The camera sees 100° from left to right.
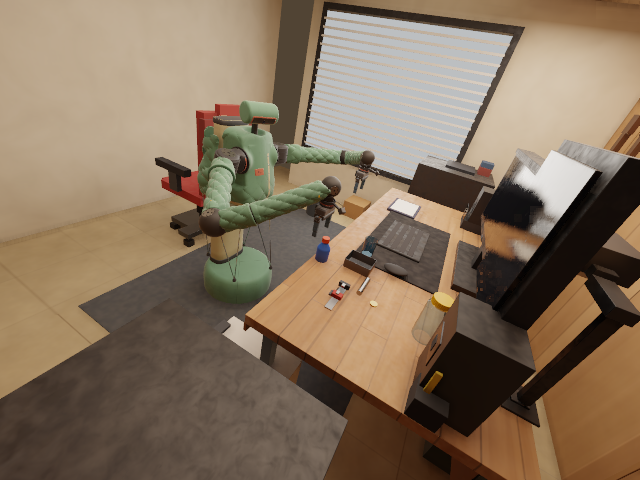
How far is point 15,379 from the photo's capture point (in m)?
1.356

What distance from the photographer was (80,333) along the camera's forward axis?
5.323 ft

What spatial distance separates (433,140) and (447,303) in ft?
9.230

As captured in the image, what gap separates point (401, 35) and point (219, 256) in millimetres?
3114

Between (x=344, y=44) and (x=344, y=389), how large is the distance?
3.744 metres

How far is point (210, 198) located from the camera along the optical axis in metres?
1.135

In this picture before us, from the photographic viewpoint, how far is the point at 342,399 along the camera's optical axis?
62.68 inches

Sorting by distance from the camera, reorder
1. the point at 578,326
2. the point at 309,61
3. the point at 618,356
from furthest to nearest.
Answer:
1. the point at 309,61
2. the point at 578,326
3. the point at 618,356

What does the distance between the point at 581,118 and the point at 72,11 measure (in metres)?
4.438

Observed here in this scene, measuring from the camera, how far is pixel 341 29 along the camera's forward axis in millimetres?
3259

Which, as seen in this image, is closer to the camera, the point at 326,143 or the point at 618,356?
the point at 618,356

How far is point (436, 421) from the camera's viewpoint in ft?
2.591

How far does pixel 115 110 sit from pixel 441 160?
340.5cm

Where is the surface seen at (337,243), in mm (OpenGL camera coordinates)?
(109, -22, -1657)

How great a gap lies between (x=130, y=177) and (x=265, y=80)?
2.314m

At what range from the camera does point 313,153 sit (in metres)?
1.936

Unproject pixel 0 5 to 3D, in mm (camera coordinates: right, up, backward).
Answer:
(-1998, 1467, -1667)

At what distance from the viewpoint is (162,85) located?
105.41 inches

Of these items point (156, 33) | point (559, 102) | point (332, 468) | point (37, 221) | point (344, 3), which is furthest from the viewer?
point (344, 3)

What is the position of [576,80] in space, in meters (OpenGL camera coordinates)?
(2.433, 1.513, -2.528)

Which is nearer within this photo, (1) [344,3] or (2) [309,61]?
(1) [344,3]

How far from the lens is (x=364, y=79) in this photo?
3351 mm

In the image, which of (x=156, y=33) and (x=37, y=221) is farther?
(x=156, y=33)
